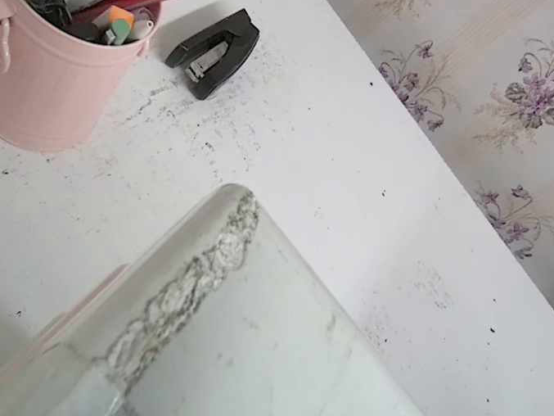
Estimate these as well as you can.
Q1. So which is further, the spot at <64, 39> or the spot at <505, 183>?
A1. spot at <505, 183>

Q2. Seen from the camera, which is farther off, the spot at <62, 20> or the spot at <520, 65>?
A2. spot at <520, 65>

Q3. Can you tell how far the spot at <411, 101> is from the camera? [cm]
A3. 76.5

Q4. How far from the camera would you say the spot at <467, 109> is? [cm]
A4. 72.6

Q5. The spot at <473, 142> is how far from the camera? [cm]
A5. 74.4

